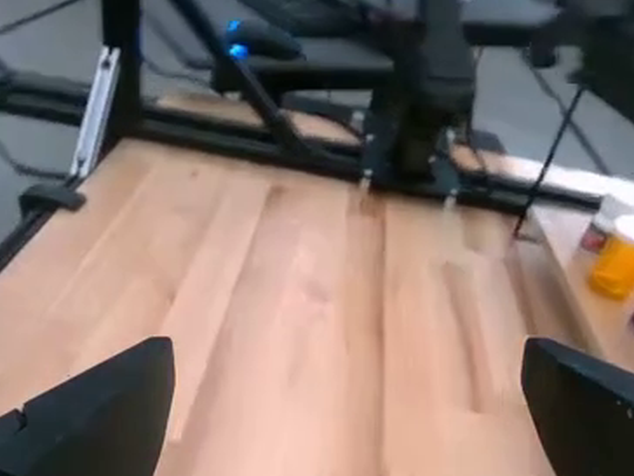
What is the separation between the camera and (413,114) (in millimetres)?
670

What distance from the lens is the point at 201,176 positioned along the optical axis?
0.67 m

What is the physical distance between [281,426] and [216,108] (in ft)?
1.73

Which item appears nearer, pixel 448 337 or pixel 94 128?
pixel 448 337

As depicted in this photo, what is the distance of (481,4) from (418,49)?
53.5 cm

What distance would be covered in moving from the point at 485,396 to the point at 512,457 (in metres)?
0.06

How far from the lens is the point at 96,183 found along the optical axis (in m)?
0.61

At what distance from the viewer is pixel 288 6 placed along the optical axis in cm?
100.3

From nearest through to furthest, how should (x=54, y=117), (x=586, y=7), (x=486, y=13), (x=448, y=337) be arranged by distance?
(x=586, y=7), (x=448, y=337), (x=54, y=117), (x=486, y=13)

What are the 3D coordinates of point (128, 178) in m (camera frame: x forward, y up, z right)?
(0.634, 0.066, -0.212)

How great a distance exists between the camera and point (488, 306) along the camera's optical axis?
557 mm

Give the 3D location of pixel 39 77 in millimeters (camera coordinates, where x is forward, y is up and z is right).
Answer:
(755, 214, -372)

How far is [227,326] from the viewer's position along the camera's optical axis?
1.544 ft

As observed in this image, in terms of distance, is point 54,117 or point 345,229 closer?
point 345,229

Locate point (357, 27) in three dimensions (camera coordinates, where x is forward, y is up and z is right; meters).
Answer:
(0.992, 0.362, 0.070)

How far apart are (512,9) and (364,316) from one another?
82.1 centimetres

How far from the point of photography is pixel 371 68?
2.955ft

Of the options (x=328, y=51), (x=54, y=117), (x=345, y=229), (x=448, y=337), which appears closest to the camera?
(x=448, y=337)

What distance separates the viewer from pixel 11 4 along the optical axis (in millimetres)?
3518

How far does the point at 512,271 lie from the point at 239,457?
37.4 centimetres

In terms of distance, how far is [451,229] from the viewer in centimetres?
66.6

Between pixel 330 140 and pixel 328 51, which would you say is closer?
pixel 330 140

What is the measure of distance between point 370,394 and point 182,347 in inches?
5.98
